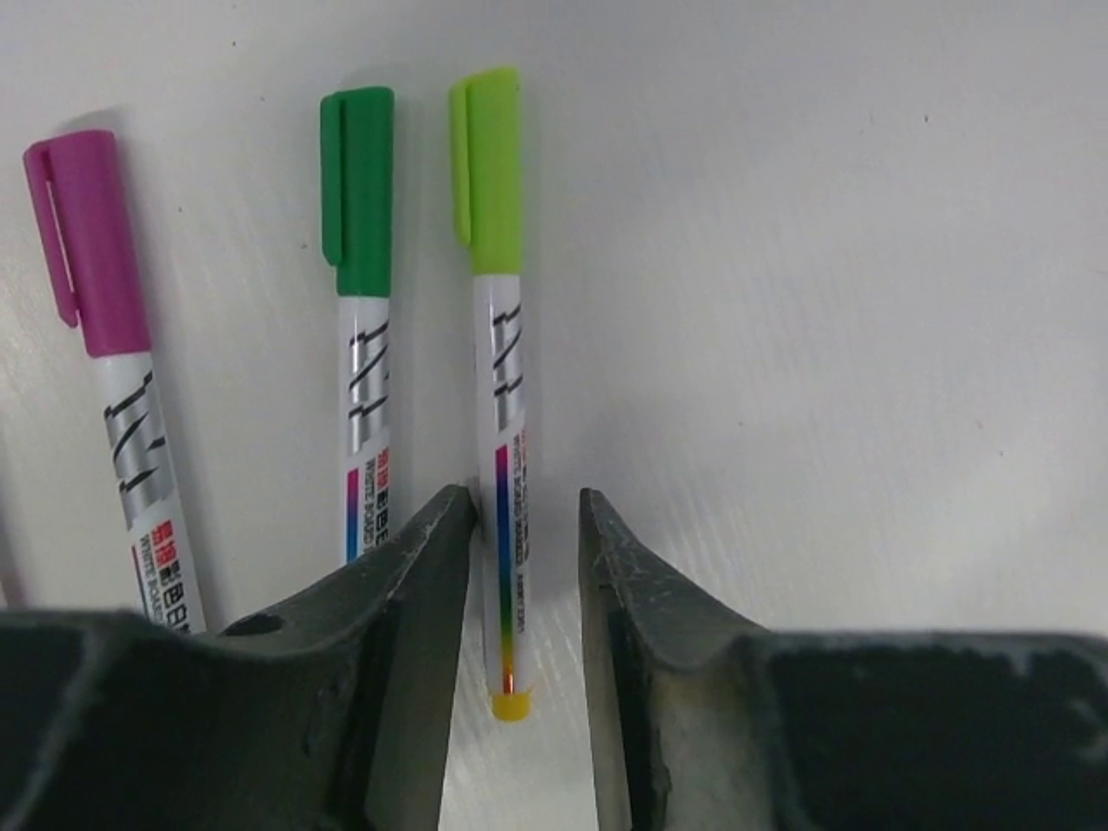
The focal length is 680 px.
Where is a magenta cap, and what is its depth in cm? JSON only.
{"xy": [75, 180], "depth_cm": 12.2}
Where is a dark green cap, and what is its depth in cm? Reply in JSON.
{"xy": [355, 116], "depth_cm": 12.9}
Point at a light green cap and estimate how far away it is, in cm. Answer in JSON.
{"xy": [482, 99], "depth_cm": 13.3}
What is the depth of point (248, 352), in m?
0.139
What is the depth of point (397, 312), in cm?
14.4
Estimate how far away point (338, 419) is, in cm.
14.4
